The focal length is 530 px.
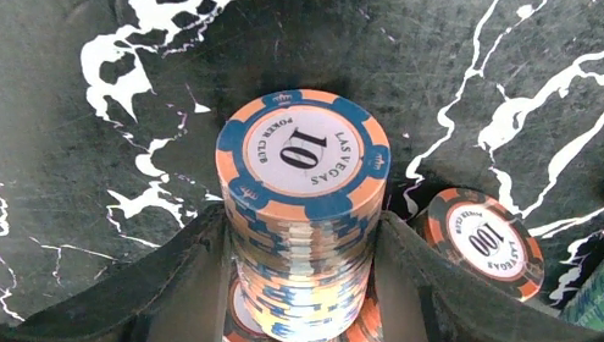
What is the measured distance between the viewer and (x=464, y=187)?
0.560 feet

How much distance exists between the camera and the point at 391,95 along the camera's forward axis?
138mm

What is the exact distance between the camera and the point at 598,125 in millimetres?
152

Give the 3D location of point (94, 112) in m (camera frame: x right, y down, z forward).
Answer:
(-0.054, -0.015, 0.137)

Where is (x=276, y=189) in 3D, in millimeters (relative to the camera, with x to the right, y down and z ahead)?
(-5, 4, 115)

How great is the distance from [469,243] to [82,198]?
118 mm

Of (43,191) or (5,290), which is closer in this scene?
(43,191)

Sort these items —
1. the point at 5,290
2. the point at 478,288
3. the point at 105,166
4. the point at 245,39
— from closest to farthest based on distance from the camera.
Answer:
the point at 478,288 < the point at 245,39 < the point at 105,166 < the point at 5,290

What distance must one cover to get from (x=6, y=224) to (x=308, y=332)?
0.10 m

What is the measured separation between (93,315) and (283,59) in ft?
0.25

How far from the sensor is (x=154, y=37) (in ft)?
0.39

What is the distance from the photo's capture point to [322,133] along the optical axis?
12.5 cm

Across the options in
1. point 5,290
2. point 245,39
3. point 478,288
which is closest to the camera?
point 478,288

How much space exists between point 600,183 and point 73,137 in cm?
16.5

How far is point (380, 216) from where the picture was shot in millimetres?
132

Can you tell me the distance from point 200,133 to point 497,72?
0.08m

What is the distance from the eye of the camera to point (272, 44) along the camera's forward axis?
124 millimetres

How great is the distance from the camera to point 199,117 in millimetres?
141

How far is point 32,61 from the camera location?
12.4cm

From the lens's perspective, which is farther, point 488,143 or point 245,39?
point 488,143

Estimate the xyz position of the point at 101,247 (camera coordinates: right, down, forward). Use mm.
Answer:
(-70, 26, 186)

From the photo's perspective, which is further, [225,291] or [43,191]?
[43,191]

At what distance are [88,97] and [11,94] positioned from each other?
0.060 feet
